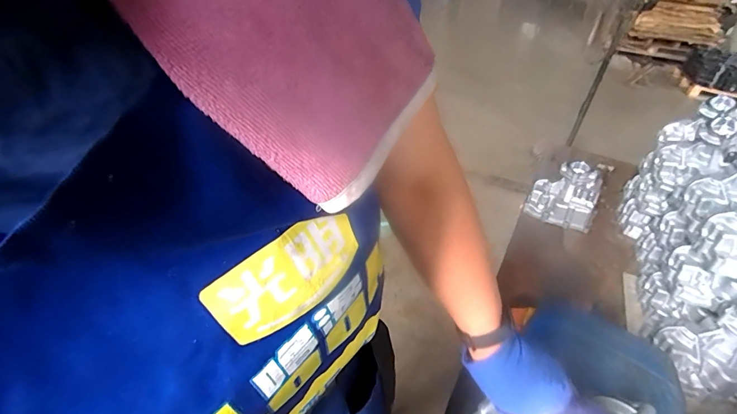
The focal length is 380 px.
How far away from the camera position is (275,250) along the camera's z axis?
0.553 feet

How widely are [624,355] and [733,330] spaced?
0.375 meters

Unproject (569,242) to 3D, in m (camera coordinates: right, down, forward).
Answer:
(0.701, 0.124, 1.319)

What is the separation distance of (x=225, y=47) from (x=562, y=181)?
1.432 metres

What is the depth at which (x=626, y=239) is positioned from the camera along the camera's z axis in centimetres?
134.7

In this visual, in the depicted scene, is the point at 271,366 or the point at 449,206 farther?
the point at 449,206

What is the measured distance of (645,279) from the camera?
1.121 m

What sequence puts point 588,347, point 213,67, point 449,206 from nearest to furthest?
point 213,67 → point 449,206 → point 588,347

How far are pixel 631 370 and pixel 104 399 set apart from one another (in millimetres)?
805

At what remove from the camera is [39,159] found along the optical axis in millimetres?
124

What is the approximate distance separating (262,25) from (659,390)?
32.81 inches

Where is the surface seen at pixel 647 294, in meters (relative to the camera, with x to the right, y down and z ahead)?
(0.803, 0.251, 1.085)

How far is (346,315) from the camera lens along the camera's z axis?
217 millimetres

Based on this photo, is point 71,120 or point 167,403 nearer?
point 71,120

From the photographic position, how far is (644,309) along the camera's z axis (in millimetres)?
1065

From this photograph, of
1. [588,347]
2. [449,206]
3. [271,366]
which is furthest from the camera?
[588,347]

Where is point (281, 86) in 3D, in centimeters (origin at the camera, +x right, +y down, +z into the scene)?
(-2.9, -4.1, 12.8)

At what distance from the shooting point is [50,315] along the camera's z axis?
0.132 meters

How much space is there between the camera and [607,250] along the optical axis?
49.68 inches

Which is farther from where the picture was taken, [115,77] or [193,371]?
[193,371]

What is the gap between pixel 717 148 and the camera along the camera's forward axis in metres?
1.097

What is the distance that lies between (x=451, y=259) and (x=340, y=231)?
18.5 cm

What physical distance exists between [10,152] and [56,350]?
7.0cm
